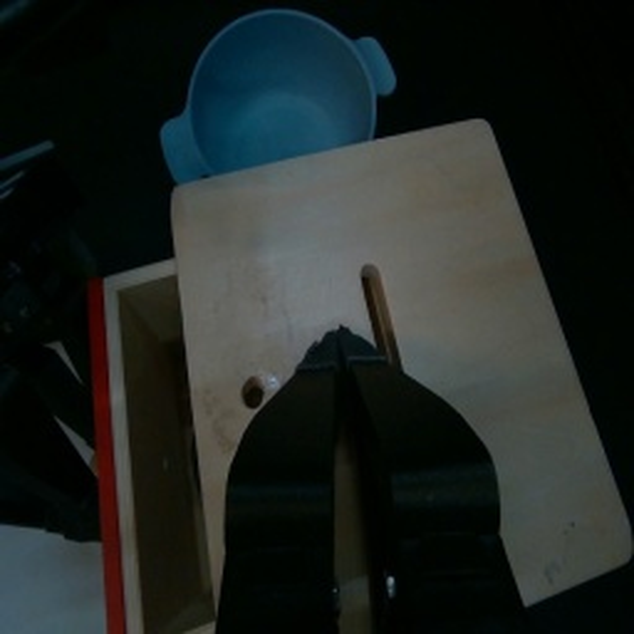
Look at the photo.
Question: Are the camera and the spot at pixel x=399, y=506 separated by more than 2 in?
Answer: yes

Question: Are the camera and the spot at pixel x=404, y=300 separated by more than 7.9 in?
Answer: no

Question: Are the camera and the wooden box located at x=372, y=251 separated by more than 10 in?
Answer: no

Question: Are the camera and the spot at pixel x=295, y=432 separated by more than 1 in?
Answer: yes

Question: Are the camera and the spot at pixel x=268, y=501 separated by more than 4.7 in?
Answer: no

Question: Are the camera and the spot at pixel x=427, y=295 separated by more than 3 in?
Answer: yes

